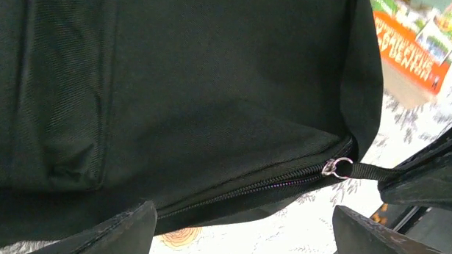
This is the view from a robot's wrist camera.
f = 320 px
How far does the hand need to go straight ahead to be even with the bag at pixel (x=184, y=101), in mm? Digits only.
110

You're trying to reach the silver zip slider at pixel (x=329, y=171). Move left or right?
right

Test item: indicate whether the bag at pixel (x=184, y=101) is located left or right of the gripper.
left

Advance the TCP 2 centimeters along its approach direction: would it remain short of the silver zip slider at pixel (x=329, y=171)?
Yes.

